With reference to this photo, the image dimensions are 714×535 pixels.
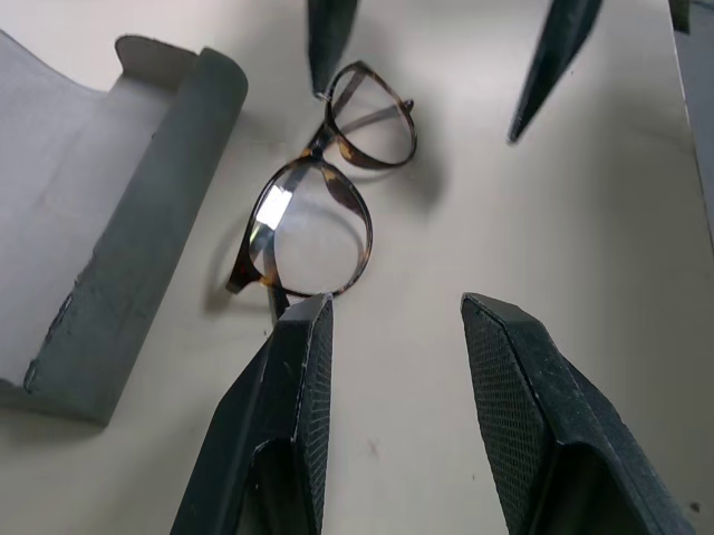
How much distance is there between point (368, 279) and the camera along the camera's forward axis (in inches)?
6.38

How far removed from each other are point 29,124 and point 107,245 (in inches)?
4.63

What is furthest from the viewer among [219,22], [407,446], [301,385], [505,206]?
[219,22]

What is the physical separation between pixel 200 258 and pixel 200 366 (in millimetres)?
42

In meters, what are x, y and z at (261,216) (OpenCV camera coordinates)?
(-0.037, -0.022, 0.172)

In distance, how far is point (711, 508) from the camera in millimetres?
121

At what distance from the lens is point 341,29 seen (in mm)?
150

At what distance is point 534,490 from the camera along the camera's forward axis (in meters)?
0.065

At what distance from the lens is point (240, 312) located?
15.4 centimetres

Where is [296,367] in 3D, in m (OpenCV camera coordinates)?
(-0.010, 0.016, 0.072)

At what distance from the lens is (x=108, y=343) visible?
126 mm

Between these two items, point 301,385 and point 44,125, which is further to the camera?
point 44,125

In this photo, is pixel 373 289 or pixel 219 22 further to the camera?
pixel 219 22

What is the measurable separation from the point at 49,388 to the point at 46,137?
135 mm

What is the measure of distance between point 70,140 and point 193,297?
101mm

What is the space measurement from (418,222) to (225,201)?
7.8 centimetres

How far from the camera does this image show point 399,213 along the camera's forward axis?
0.177 meters

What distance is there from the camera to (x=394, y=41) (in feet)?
0.767

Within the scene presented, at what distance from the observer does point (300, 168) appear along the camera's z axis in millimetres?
186

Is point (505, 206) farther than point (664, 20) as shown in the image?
No

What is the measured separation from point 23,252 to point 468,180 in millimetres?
177

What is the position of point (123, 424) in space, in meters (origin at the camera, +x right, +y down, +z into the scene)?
(-0.072, 0.047, 0.134)

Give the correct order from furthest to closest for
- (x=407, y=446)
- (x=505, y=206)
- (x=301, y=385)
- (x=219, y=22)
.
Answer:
(x=219, y=22)
(x=505, y=206)
(x=407, y=446)
(x=301, y=385)
